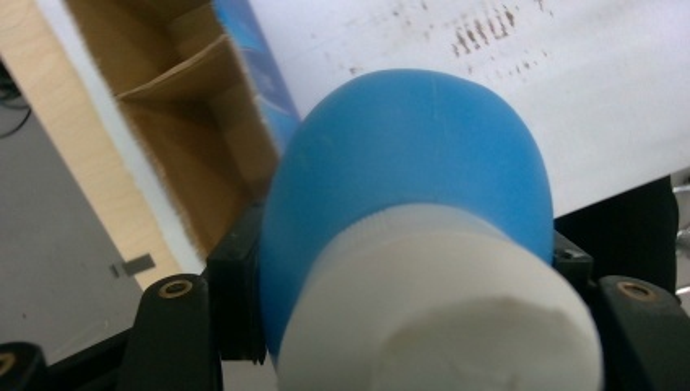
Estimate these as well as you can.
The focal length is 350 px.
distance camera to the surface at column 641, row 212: 449 millimetres.
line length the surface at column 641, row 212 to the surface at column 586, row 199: 94 millimetres.
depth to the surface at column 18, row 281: 1221 millimetres.
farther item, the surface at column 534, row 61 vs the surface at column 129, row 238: The surface at column 129, row 238.
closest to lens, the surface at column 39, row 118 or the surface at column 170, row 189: The surface at column 170, row 189.
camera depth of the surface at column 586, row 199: 424 millimetres.
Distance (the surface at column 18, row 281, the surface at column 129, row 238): 1145 millimetres.
